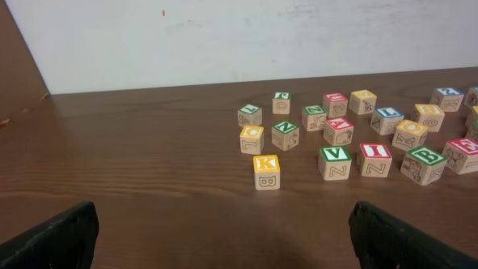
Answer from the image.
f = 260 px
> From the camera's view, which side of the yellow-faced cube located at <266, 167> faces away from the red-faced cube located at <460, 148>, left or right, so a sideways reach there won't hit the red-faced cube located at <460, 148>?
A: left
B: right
A
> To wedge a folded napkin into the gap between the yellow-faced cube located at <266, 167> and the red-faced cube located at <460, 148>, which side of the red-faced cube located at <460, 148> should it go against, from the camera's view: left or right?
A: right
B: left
B
